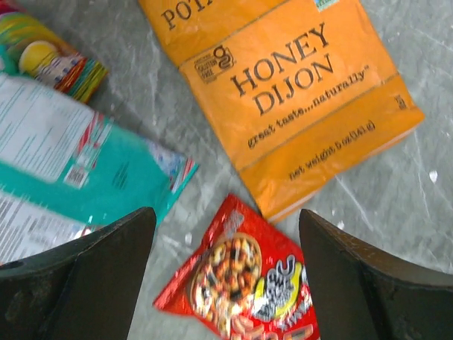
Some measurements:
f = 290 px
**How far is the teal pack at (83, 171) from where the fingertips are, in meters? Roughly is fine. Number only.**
0.13

